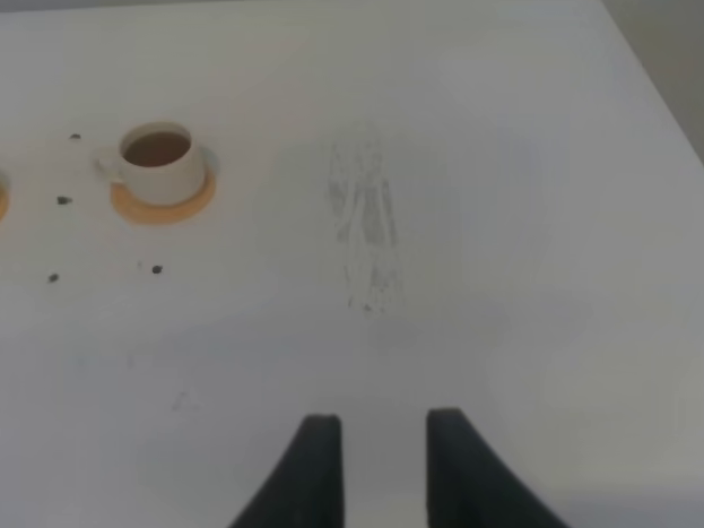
1. From the camera, how far is the surface at [264, 84] (inches)? A rough figure will do. Number only.
23
2. Estimate, in the real 3D scene, the distance from the surface at [536, 152] to the surface at [264, 84]. (Unit: inches) A rough figure will do. Number only.
9
3. So how far is the surface at [225, 239] from the surface at [509, 283] (inches)? A rough figure will do. Number only.
8
4. depth from camera for the surface at [536, 152]
(Unit: inches) A rough figure will do. Number only.
20
